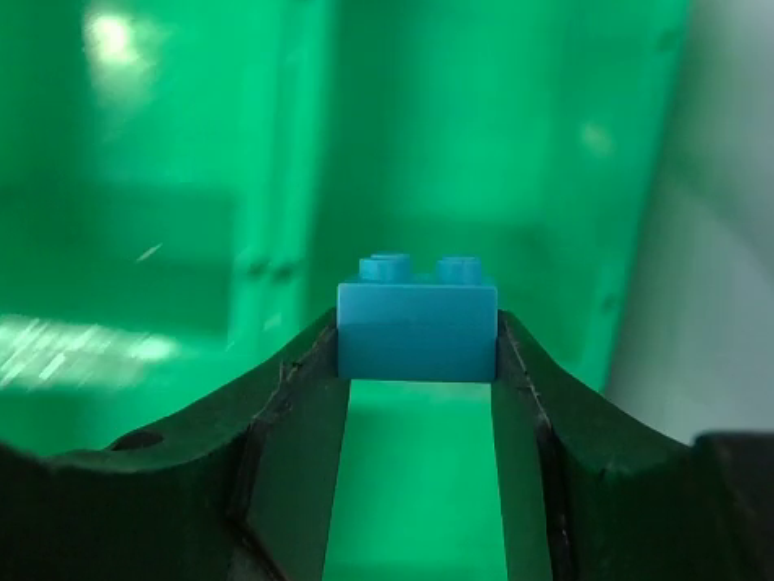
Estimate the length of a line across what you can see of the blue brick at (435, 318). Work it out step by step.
Actual size ≈ 3.2 cm
Edges: (336, 316), (496, 320)
Size in pixels = sqrt((496 - 336)^2 + (320 - 316)^2) = 160 px
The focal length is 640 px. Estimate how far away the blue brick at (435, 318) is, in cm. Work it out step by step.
Depth = focal length * actual size / size in pixels = 640 * 3.2 / 160 = 12.8 cm
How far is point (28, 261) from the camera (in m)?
0.243
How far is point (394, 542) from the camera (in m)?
0.330
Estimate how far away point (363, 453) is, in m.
0.314
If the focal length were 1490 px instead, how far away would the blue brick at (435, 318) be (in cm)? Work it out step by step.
Depth = focal length * actual size / size in pixels = 1490 * 3.2 / 160 = 29.8 cm
